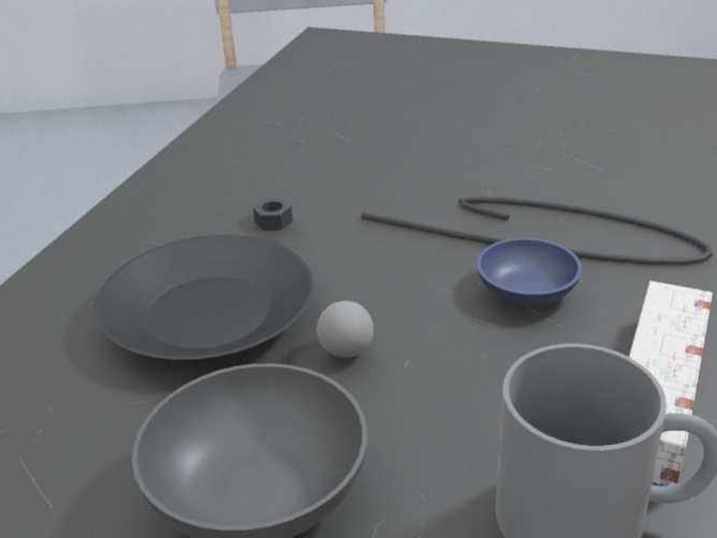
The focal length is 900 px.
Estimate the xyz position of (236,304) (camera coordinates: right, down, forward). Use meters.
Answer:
(-0.101, 0.030, 0.746)

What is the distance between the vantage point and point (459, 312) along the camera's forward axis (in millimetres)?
731

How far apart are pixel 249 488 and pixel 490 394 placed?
186 mm

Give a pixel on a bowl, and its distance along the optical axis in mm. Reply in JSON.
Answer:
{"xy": [251, 452], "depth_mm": 602}

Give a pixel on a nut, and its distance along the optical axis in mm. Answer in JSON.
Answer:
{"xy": [272, 214], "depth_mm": 844}

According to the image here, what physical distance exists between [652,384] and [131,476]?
335 mm

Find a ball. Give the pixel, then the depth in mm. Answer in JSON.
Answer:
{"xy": [345, 329], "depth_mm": 661}

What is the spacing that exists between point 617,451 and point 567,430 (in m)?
0.107

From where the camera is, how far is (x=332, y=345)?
66.7 centimetres

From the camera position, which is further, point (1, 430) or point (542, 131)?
point (542, 131)

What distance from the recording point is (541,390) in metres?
0.547

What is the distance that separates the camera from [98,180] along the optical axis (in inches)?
110.16

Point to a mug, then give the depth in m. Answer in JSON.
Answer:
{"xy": [588, 414], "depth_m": 0.557}

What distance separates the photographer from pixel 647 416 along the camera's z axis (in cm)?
51.7

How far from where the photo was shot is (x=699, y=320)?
64.7 cm

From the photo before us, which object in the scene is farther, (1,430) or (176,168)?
(176,168)

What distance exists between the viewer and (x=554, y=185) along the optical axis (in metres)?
0.905

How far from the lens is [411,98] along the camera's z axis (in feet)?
3.624

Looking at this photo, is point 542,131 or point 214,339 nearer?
point 214,339

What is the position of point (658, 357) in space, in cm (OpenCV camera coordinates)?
(20.6, 6.0, 61.5)

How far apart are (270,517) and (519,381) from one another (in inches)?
6.85
